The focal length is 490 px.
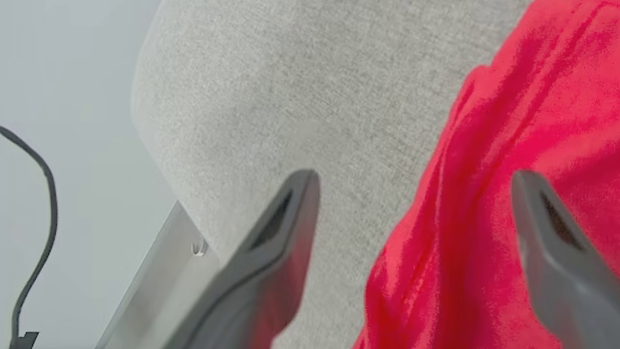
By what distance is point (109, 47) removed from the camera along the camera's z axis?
29.68 inches

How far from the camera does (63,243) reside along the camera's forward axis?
969mm

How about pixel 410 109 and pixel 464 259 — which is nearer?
pixel 464 259

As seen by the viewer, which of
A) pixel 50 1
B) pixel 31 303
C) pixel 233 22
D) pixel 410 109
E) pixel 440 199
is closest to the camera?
pixel 440 199

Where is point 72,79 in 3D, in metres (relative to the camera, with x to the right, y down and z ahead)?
(-0.337, -0.139, 0.772)

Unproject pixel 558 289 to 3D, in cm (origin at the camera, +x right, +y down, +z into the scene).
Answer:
(4.1, 1.9, 7.5)

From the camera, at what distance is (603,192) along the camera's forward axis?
0.108 m

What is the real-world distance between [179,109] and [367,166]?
21.1cm

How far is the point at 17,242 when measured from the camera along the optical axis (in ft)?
3.104

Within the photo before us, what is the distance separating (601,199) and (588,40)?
0.135ft

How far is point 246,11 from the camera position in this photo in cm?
33.4

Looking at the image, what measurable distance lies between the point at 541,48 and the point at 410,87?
0.082 meters

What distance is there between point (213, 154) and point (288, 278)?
9.64 inches

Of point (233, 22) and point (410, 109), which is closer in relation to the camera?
point (410, 109)

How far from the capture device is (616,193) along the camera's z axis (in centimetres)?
10.7

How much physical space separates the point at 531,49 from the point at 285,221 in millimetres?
81

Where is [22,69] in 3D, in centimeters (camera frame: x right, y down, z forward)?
(-39.2, -14.7, 74.7)

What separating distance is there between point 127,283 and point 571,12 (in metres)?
1.091

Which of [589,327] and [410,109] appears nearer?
[589,327]

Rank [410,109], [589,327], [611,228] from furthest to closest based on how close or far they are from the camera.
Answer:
[410,109]
[611,228]
[589,327]

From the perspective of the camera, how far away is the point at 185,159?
1.165ft

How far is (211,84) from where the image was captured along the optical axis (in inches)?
13.60

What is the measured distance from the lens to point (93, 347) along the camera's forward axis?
116.6 centimetres
